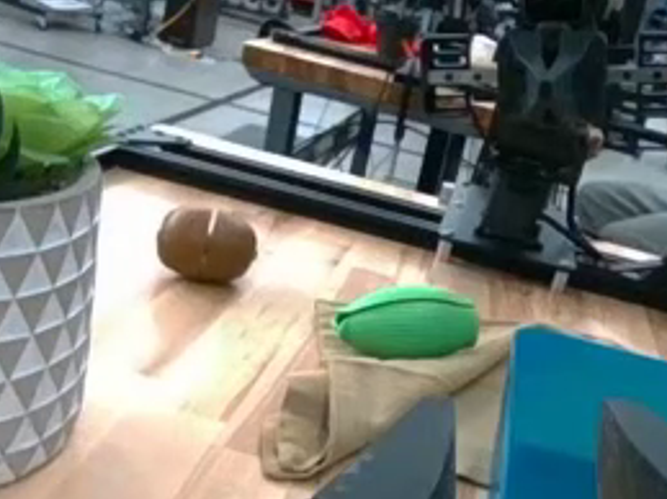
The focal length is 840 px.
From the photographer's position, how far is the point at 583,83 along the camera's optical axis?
0.579 m

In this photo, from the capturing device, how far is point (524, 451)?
0.445 m

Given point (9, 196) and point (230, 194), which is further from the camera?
point (230, 194)

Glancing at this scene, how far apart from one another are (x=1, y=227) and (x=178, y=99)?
4.059m

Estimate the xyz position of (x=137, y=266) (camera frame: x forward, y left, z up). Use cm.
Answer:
(59.7, 13.0, -1.2)

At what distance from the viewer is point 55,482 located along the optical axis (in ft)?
1.200

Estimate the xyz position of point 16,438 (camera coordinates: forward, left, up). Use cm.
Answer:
(35.0, 12.4, -7.6)

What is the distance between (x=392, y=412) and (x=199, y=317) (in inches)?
5.91

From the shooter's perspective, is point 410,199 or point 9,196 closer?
point 9,196

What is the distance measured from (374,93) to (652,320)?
1205 mm

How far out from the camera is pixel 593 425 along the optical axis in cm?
43.8

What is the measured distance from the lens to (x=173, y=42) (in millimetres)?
5111

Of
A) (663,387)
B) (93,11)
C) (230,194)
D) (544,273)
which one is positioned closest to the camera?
(663,387)

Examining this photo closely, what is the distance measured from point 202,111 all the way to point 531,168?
3.519 m

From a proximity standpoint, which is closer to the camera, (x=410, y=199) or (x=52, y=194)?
(x=52, y=194)

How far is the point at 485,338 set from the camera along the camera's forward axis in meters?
0.564

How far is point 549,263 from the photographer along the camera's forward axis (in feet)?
2.391

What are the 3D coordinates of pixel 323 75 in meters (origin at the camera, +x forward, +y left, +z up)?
(1.842, 0.015, 0.372)

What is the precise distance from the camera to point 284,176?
82.0 cm

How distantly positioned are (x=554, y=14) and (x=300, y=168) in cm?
36.2

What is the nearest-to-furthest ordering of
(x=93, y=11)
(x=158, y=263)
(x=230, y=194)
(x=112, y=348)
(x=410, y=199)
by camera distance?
1. (x=112, y=348)
2. (x=158, y=263)
3. (x=230, y=194)
4. (x=410, y=199)
5. (x=93, y=11)

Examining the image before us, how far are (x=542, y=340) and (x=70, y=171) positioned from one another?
0.778 feet

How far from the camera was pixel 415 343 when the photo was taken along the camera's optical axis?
51.0 cm
